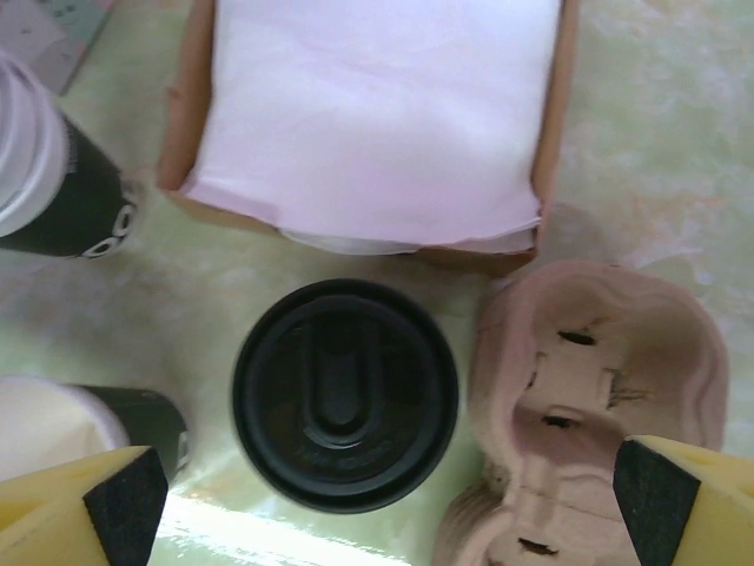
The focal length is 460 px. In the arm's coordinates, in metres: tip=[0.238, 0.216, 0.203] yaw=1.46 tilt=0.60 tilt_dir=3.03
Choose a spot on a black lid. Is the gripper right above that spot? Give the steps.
Black lid: pixel (346, 383)
Where the gripper would land: (389, 419)
Offset right in the image ~ -0.016 m
Offset up in the image ~ 0.013 m
Image right, in the arm's axes = (cos(yaw), sin(yaw)) = (cos(1.46), sin(1.46)) = (0.111, 0.994)
Image up, in the arm's axes = (-sin(yaw), cos(yaw)) = (-0.994, 0.111)
Move = offset right * image right + offset up * image up = -0.016 * (0.111, 0.994) + 0.013 * (-0.994, 0.111) = (-0.015, -0.014) m
Target = tip + move = (0.238, 0.216) + (-0.015, -0.014) = (0.223, 0.202) m
Distance to move = sqrt((-0.015)**2 + (-0.014)**2) = 0.021 m
Lined up (within 0.02 m)? 0.021 >= 0.02, so no
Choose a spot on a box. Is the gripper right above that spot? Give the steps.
Box: pixel (190, 94)
Where the gripper would land: (389, 419)
Offset right in the image ~ -0.109 m
Offset up in the image ~ 0.173 m
Image right, in the arm's axes = (cos(yaw), sin(yaw)) = (cos(1.46), sin(1.46)) = (0.111, 0.994)
Image up, in the arm's axes = (-sin(yaw), cos(yaw)) = (-0.994, 0.111)
Move = offset right * image right + offset up * image up = -0.109 * (0.111, 0.994) + 0.173 * (-0.994, 0.111) = (-0.184, -0.089) m
Target = tip + move = (0.238, 0.216) + (-0.184, -0.089) = (0.054, 0.127) m
Distance to move = sqrt((-0.184)**2 + (-0.089)**2) = 0.204 m
Lined up (within 0.02 m)? 0.204 >= 0.02, so no
